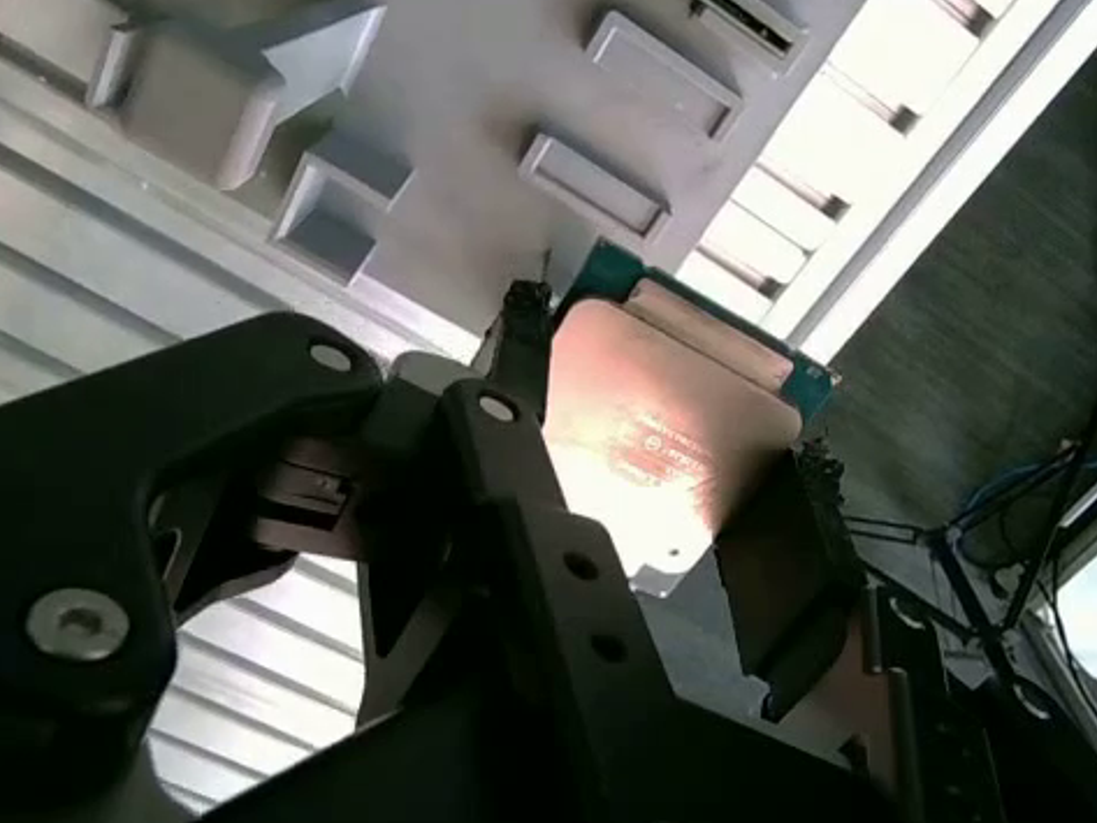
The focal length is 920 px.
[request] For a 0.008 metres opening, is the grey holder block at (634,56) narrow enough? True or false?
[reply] false
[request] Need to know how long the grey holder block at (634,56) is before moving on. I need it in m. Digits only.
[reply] 0.056
